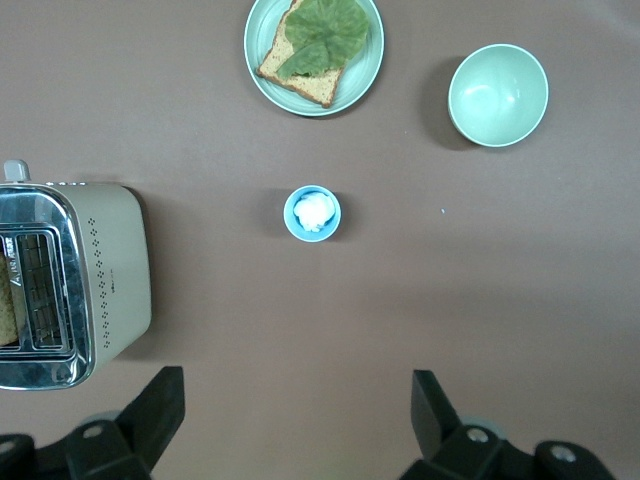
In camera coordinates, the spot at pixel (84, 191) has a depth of 0.49 meters.
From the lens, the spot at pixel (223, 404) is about 0.66 meters away.
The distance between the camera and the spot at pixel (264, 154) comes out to 0.60 meters.
